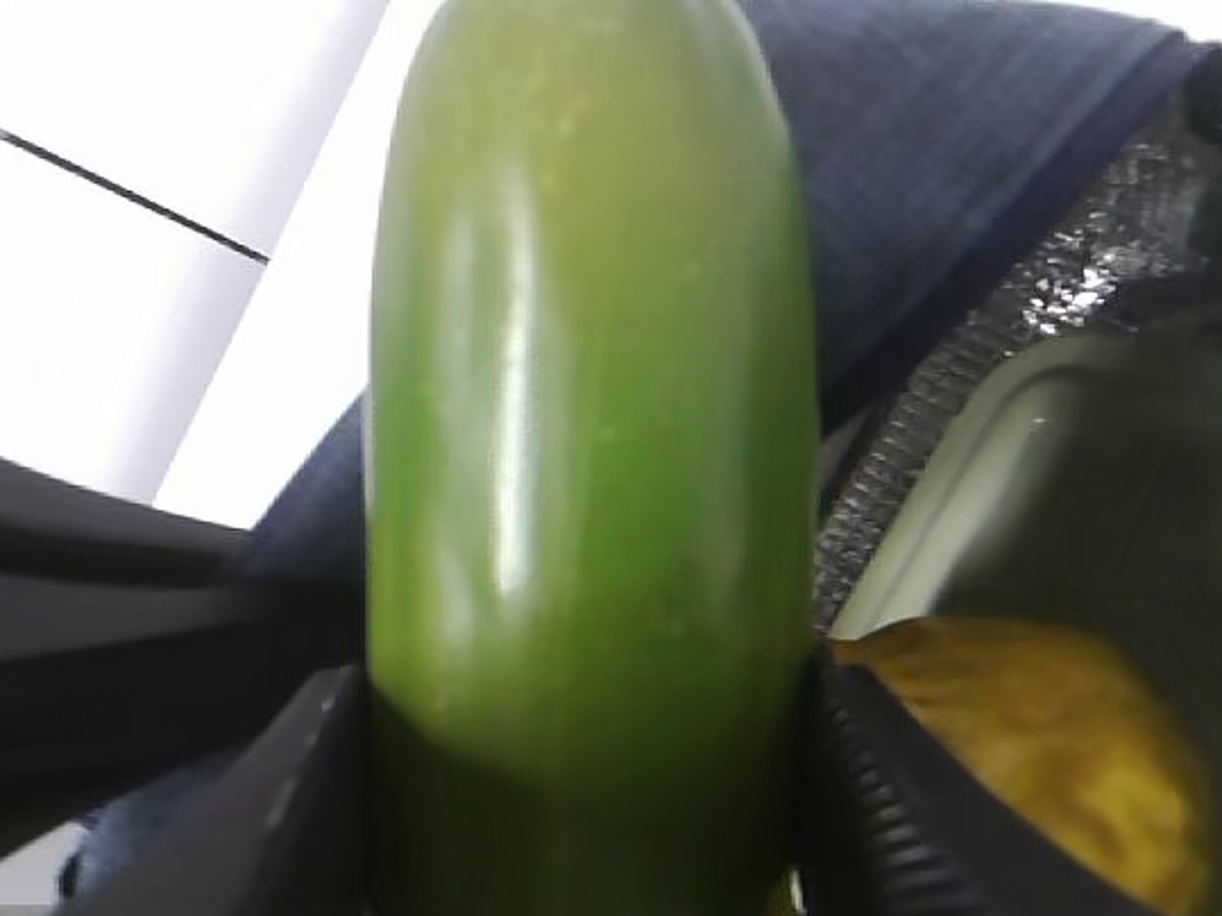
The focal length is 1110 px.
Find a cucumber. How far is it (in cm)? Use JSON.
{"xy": [590, 418], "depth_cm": 9.7}
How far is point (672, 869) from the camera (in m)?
0.10
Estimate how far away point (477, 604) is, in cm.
9.9
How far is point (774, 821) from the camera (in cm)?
10.9
